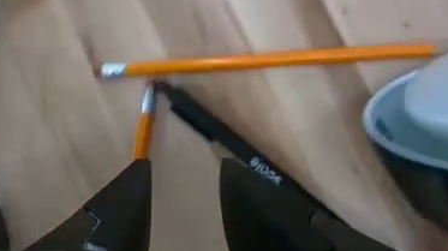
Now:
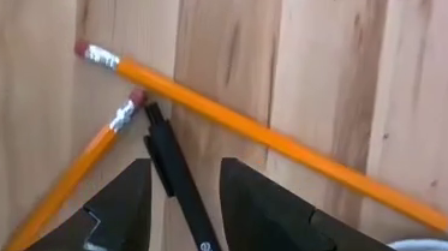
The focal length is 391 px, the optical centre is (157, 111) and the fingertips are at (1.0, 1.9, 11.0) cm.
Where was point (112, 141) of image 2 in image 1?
[148, 123]
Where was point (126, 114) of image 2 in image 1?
[149, 100]
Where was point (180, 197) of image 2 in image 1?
[219, 138]
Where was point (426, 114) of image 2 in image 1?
out of view
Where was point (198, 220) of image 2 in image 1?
[239, 145]
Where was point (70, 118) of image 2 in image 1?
[114, 123]
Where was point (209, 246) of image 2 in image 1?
[259, 160]
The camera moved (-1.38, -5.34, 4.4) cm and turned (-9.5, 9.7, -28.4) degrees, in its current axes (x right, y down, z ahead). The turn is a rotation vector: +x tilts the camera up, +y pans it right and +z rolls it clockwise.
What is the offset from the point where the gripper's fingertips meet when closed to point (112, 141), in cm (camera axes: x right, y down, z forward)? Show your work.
Same point in image 1: (148, 123)
Lens distortion: small
With the camera's turn undone = (148, 123) rotated by (9.5, -9.7, 28.4) degrees = (94, 38)
Disparity in y = 38 - 141 = -103 px
Pixels from centre = 38 - 111 = -73 px
Depth = (focal length · move down - pixels from centre · move ahead) / disparity = (391 · (-5.34) - (-73) · 4.4) / (-103) = (-2087.94 - (-321.2)) / (-103) = -1766.74 / (-103) = 17.2 cm
Right of the camera = (x - centre x) · depth / focal length = (112 - 157) · 17.2 / 391 = -2.0 cm
Down from the camera = (y - centre y) · depth / focal length = (141 - 111) · 17.2 / 391 = 1.3 cm
From the fingertips = (right, down, depth) - fingertips = (-2.0, 1.3, 17.2) - (1.0, 1.9, 11.0) = (-3.0, -0.6, 6.2) cm
If I closed now, would that point be between the fingertips? no
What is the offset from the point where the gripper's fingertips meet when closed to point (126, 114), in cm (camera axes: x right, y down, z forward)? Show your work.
Same point in image 1: (149, 100)
Lens distortion: small
With the camera's turn undone = (149, 100) rotated by (9.5, -9.7, 28.4) degrees = (106, 17)
Disparity in y = 17 - 114 = -97 px
Pixels from centre = 17 - 111 = -94 px
Depth = (focal length · move down - pixels from centre · move ahead) / disparity = (391 · (-5.34) - (-94) · 4.4) / (-97) = (-2087.94 - (-413.6)) / (-97) = -1674.34 / (-97) = 17.3 cm
Right of the camera = (x - centre x) · depth / focal length = (126 - 157) · 17.3 / 391 = -1.4 cm
Down from the camera = (y - centre y) · depth / focal length = (114 - 111) · 17.3 / 391 = 0.1 cm
From the fingertips = (right, down, depth) - fingertips = (-1.4, 0.1, 17.3) - (1.0, 1.9, 11.0) = (-2.4, -1.8, 6.3) cm
If I closed now, would that point be between the fingertips? no
